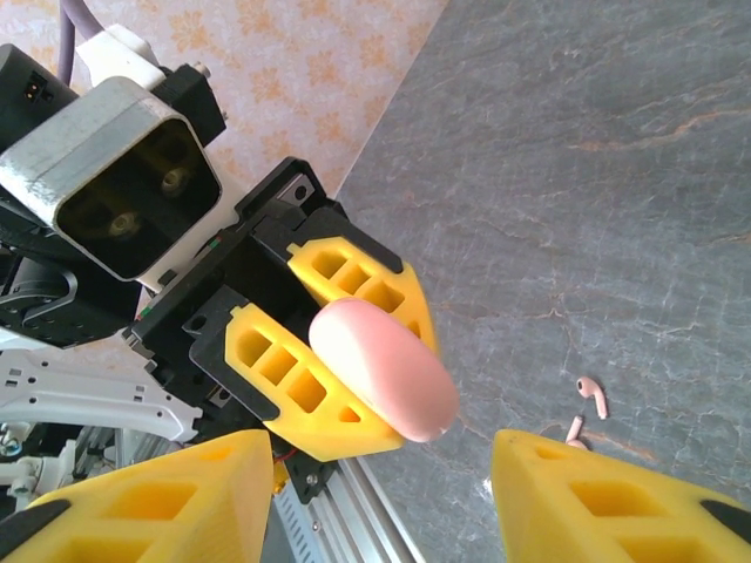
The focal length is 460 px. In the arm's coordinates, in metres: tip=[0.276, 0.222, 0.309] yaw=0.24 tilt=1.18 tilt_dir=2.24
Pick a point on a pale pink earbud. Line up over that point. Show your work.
Pale pink earbud: at (588, 387)
Spot straight below the gripper: (734, 515)
Gap right in the picture ≈ -0.062 m
Gap up in the picture ≈ 0.088 m
Picture right, in the arm's axes = (cos(yaw), sin(yaw)) = (cos(0.24), sin(0.24)) = (0.971, 0.238)
Picture up, in the arm's axes = (-sin(yaw), cos(yaw)) = (-0.238, 0.971)
Move = gap right × picture right + gap up × picture up = -0.062 × (0.971, 0.238) + 0.088 × (-0.238, 0.971) = (-0.081, 0.071) m
Target = tip + move = (0.276, 0.222) + (-0.081, 0.071) = (0.195, 0.293) m
Length of the move = √((-0.081)² + 0.071²) = 0.108 m
Lined up before the move (within 0.02 m)? 0.108 ≥ 0.02, so no
